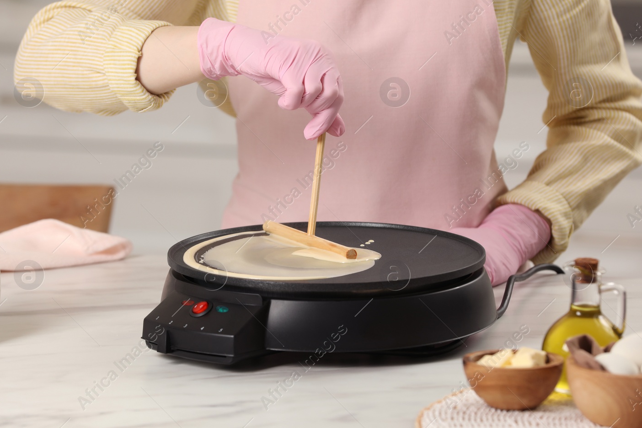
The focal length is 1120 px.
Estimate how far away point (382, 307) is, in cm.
100.4
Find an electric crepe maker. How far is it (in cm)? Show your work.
Position in the image: (332, 309)
Edge pixels: (145, 318), (560, 271)
Span in pixels = sqrt((560 - 145)**2 + (318 - 271)**2) = 418 px
Actual span ~ 37.9 cm
Depth = focal length * actual span / span in pixels = 1120 * 37.9 / 418 = 101.6 cm
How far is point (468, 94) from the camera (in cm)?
145.9
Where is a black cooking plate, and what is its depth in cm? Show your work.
Position in the image: (386, 274)
Edge pixels: (170, 265), (484, 257)
Span in pixels = sqrt((484 - 170)**2 + (265 - 257)**2) = 314 px
Actual span ~ 30.8 cm
Depth = focal length * actual span / span in pixels = 1120 * 30.8 / 314 = 109.9 cm
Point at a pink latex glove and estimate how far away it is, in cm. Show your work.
Position in the image: (277, 69)
Edge pixels: (200, 29), (340, 104)
Span in pixels = sqrt((340 - 200)**2 + (104 - 29)**2) = 159 px
Actual span ~ 17.5 cm
Depth = focal length * actual span / span in pixels = 1120 * 17.5 / 159 = 123.3 cm
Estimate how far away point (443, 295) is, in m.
1.031
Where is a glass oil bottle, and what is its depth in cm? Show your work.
Position in the image: (585, 313)
Edge pixels: (558, 391), (598, 260)
Span in pixels = sqrt((598 - 558)**2 + (391 - 260)**2) = 137 px
Actual span ~ 11.5 cm
Depth = focal length * actual span / span in pixels = 1120 * 11.5 / 137 = 94.0 cm
